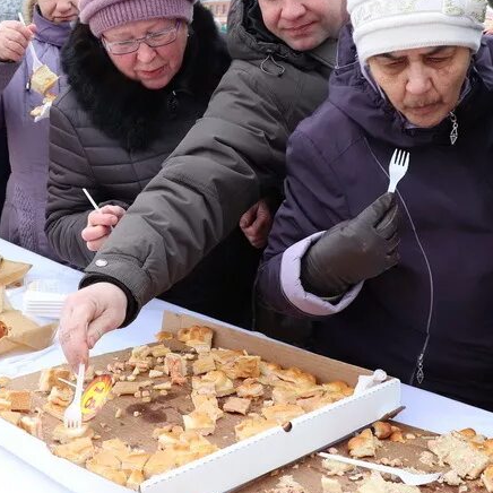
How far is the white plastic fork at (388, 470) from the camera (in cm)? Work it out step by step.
Opposite edges: (319, 456), (441, 478)
True size ≈ 17.8 cm
Size in the image = √((441 − 319)² + (478 − 456)²) = 124 px
Focal length ≈ 820 px
Depth = focal length × true size ÷ size in the image = 820 × 17.8 ÷ 124 = 117.7 cm
